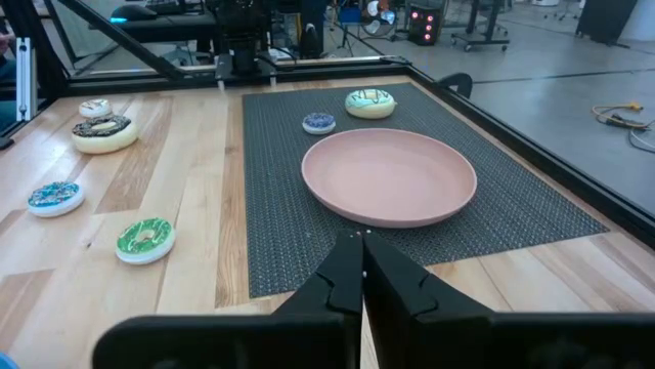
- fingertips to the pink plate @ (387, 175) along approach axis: 0.29 meters
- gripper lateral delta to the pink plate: 0.06 meters right
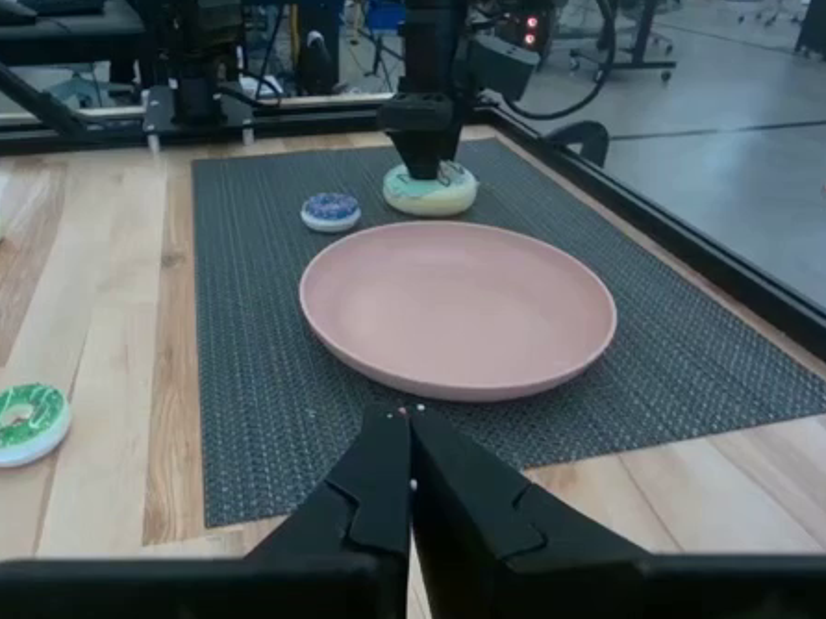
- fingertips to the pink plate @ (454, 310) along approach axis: 0.28 meters
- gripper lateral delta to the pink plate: 0.06 meters right
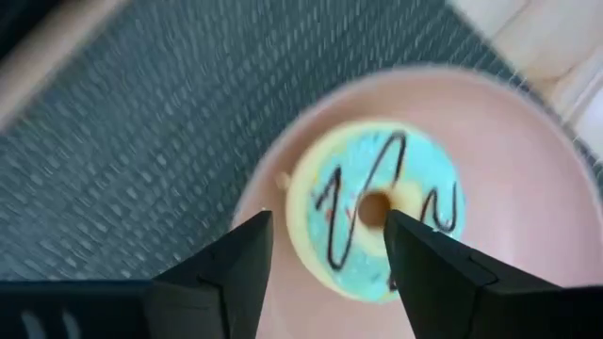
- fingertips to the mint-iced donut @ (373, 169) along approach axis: 0.02 meters
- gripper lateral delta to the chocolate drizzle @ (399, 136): 0.03 meters right
